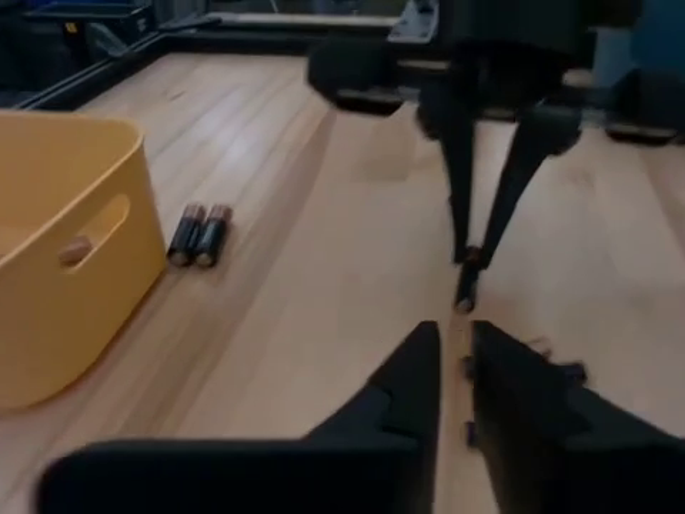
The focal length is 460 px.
estimated depth of the yellow bin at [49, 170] - 26 cm.
distance from fingertips to the dark battery at [181, 250] - 21 cm.
L/R of the yellow bin w.r.t. gripper - Left.
